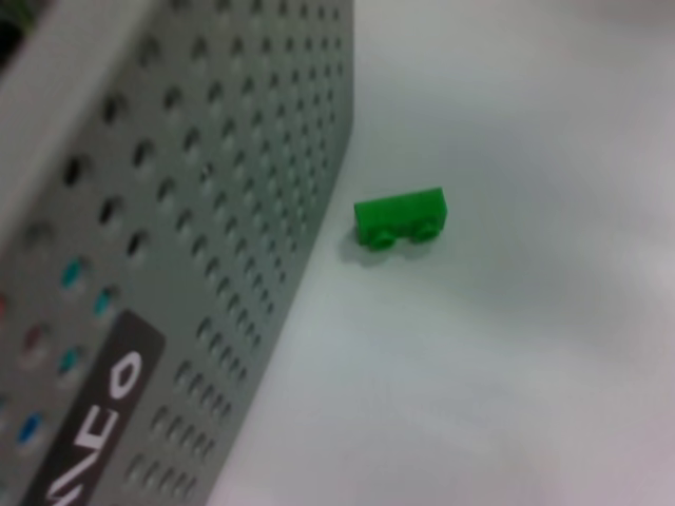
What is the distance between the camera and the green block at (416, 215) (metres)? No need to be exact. 0.22
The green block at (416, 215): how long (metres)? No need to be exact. 0.03
